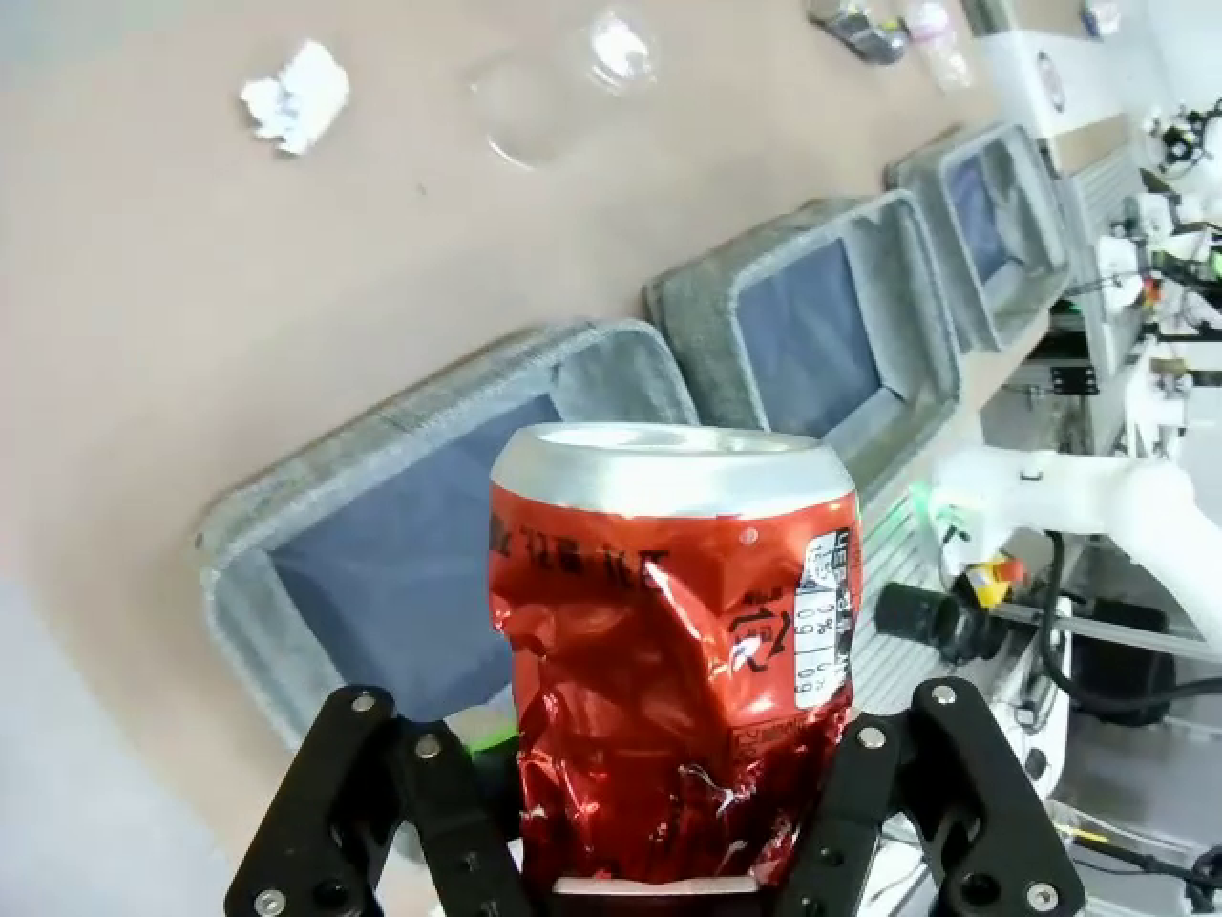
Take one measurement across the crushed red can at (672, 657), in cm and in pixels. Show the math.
Physical size ≈ 5.3 cm
Endpoints: (514, 657), (846, 657)
Apparent size = 846 - 514 = 332 px
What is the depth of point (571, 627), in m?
0.10
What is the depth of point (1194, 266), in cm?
143.5
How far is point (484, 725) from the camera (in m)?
0.43
